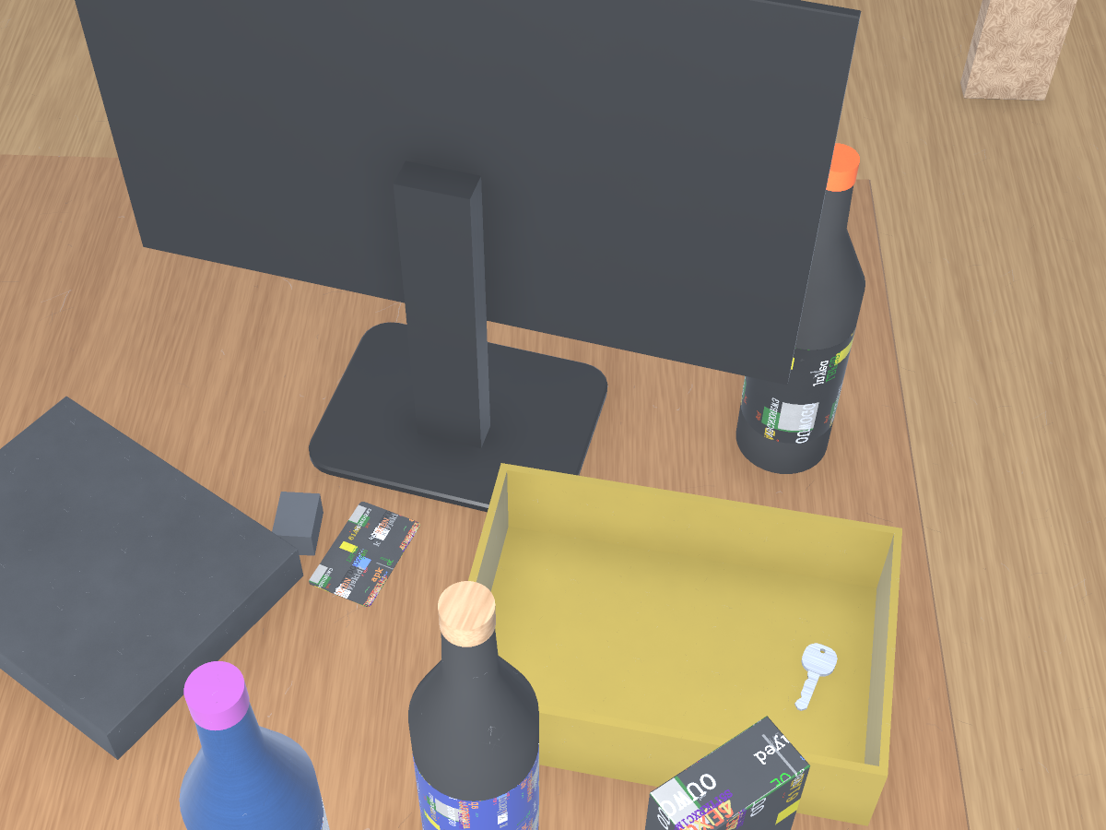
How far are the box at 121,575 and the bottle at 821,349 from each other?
0.54 m
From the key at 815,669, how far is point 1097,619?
1.12 m
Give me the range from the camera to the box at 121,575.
1.10 m
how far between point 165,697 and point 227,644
0.06 m
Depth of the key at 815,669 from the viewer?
1.09 m
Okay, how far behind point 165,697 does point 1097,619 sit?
1.00 m
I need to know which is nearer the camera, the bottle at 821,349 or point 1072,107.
the bottle at 821,349
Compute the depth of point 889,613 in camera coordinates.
1.04 m
